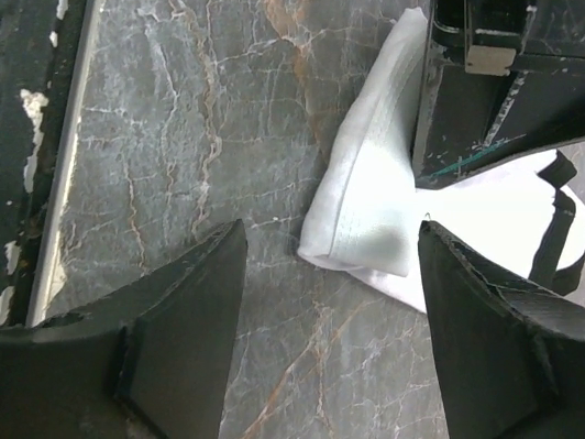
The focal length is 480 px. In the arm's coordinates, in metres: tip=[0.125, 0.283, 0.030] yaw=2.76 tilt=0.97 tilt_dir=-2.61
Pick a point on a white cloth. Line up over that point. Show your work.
White cloth: pixel (368, 210)
Where the gripper would land: (287, 215)
Error right in the picture ≈ 0.022 m
Error up in the picture ≈ 0.001 m
Picture right, in the arm's axes = (cos(yaw), sin(yaw)) = (cos(2.76), sin(2.76)) = (-0.928, 0.372)
Picture up, in the arm's axes = (-sin(yaw), cos(yaw)) = (-0.372, -0.928)
Move = error right * picture right + error up * picture up = 0.022 * (-0.928, 0.372) + 0.001 * (-0.372, -0.928) = (-0.021, 0.007) m
New position = tip + move = (0.125, 0.283) + (-0.021, 0.007) = (0.104, 0.290) m
Length of the move = sqrt((-0.021)^2 + 0.007^2) = 0.022 m
Lined up to begin with (within 0.02 m)? 0.022 >= 0.02, so no
